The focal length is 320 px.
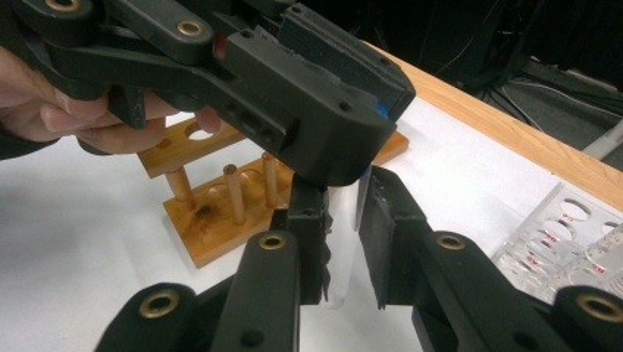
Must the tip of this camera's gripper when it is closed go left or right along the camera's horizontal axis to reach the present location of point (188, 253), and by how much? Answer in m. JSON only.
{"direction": "left", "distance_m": 0.101}

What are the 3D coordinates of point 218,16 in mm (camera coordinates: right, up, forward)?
(-32, 54, 109)

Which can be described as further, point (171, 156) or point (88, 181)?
point (88, 181)

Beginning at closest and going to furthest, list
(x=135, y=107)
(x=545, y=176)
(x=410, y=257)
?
1. (x=410, y=257)
2. (x=135, y=107)
3. (x=545, y=176)

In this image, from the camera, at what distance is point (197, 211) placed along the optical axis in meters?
0.265

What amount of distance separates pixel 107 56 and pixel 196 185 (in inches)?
8.92

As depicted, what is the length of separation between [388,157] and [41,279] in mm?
312

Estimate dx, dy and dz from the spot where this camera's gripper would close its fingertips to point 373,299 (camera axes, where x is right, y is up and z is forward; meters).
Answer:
(0.037, -0.084, 0.120)

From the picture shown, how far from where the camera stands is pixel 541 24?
4.585 ft

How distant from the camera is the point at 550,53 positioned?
1.791 meters

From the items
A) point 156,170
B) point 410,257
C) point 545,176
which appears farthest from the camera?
point 545,176

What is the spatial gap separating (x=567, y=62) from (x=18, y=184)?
2.325 m

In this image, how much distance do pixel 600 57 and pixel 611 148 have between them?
684 millimetres

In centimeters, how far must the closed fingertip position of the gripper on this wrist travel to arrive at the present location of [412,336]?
15.6

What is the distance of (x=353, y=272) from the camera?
0.247m

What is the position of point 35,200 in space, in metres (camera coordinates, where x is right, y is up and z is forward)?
(-0.250, -0.023, 0.289)

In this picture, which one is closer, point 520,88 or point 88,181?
point 88,181

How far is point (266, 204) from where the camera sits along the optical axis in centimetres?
27.0

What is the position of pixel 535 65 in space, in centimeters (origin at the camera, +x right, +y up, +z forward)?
(129.9, 63.8, 183.2)

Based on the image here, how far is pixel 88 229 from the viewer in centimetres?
26.8

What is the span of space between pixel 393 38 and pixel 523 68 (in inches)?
34.27

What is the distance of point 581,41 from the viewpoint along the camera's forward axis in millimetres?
1671

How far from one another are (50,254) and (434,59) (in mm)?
1537

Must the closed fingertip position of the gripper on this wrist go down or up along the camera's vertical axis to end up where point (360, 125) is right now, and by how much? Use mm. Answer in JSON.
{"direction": "up", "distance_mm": 19}

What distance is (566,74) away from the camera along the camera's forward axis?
69.58 inches

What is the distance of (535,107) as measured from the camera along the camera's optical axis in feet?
5.079
